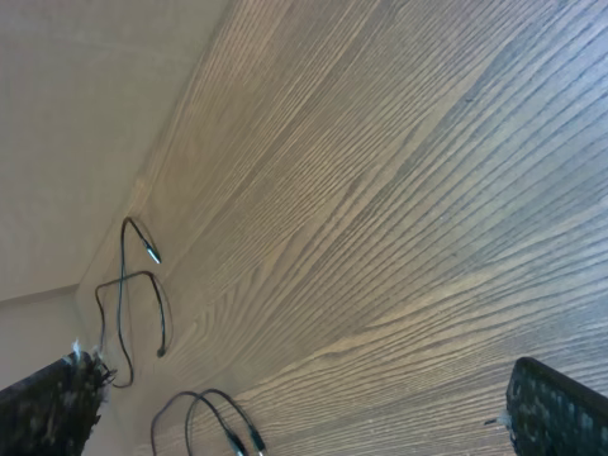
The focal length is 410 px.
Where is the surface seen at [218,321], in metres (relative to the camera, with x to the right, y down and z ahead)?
(-0.119, 0.130, 0.577)

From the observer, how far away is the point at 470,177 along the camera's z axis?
12.26 inches

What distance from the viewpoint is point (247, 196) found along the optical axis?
494mm

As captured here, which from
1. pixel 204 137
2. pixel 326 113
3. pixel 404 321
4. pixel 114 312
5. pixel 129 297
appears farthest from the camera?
pixel 114 312

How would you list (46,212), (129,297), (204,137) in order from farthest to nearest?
(129,297) → (46,212) → (204,137)

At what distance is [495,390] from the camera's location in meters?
0.323

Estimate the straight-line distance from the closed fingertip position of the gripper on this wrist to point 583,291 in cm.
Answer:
25.7

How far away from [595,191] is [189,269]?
0.507 meters

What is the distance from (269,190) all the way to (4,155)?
0.337m

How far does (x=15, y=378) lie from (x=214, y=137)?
0.733 m

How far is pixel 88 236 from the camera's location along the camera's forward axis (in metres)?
0.777

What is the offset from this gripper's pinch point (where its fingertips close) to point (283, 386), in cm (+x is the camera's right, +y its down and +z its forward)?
(-2.7, 15.9, 40.7)

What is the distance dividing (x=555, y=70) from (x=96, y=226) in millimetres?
745

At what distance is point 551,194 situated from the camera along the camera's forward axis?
276 mm

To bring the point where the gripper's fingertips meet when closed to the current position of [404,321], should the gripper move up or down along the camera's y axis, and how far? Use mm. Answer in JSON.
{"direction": "down", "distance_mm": 50}

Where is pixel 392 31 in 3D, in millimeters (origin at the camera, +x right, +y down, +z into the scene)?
(73, -163, 336)

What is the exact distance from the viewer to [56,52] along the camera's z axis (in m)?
0.421

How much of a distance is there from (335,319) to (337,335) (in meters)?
0.016

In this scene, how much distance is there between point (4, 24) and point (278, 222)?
315mm

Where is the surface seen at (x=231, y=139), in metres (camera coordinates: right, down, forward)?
(-0.088, -0.106, 0.498)

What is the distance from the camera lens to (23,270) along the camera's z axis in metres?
0.782

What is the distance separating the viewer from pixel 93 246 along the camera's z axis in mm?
822

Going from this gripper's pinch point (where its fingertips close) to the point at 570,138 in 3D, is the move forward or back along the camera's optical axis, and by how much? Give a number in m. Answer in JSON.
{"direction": "forward", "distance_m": 0.168}

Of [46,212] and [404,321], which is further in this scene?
[46,212]

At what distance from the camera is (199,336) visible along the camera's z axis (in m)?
0.619

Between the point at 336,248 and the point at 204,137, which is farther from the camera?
the point at 204,137

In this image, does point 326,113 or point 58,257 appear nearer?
point 326,113
